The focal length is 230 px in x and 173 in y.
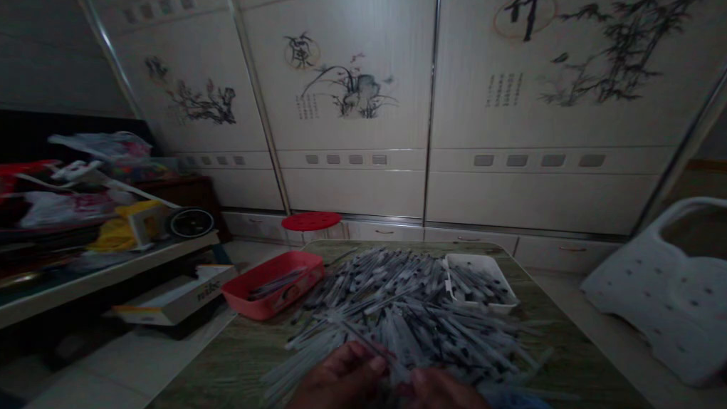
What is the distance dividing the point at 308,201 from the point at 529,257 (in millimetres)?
1479

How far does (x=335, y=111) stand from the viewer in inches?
50.69

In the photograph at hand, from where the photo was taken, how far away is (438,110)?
1065mm

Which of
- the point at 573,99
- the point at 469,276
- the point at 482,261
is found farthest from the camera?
the point at 573,99

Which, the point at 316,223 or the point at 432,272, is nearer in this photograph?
the point at 432,272

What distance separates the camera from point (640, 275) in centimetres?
83.8

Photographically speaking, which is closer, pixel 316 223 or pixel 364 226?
pixel 316 223

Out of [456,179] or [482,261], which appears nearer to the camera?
[482,261]

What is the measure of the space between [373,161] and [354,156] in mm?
124

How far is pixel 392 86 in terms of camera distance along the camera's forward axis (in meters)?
1.124

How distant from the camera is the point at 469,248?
72.6cm

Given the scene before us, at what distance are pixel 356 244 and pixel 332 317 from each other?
0.358 m

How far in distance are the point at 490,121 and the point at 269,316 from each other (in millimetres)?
1230

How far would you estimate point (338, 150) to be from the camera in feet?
4.546

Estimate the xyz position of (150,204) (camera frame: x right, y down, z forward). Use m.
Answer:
(-1.002, 0.003, 1.197)

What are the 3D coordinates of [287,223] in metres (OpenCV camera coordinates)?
(-0.402, 0.141, 1.275)

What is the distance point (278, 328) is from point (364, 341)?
0.278m

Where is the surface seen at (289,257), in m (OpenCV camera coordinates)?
(-0.198, 0.192, 0.638)

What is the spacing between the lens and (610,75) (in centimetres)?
77.9

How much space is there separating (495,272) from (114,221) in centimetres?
160.3

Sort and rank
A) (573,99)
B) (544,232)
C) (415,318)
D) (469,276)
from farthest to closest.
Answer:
(544,232), (573,99), (469,276), (415,318)

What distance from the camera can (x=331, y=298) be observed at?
0.519 meters

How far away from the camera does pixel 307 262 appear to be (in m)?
0.657
